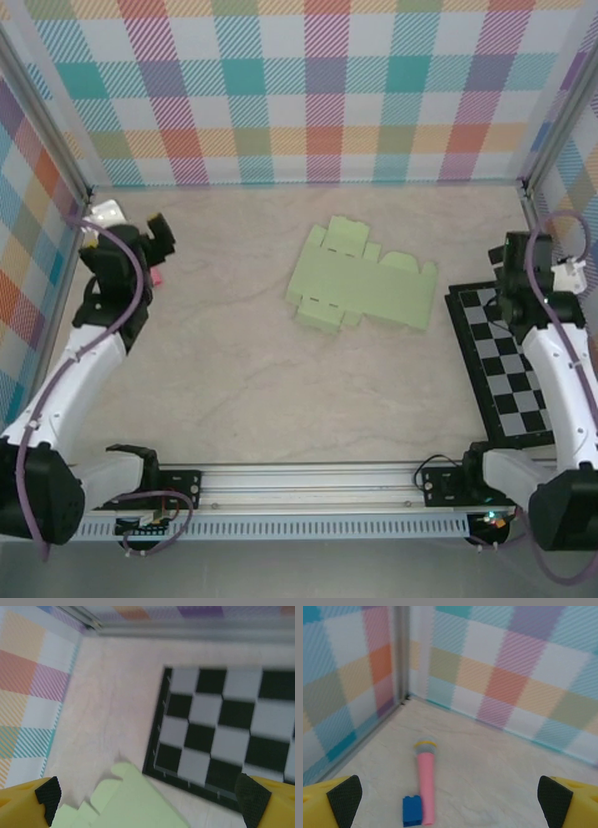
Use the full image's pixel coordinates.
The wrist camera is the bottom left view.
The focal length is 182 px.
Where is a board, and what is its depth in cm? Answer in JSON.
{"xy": [230, 721], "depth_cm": 23.2}
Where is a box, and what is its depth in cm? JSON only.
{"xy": [133, 800], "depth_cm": 34.3}
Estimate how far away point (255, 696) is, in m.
0.221
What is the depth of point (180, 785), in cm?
26.3
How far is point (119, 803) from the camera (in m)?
0.360
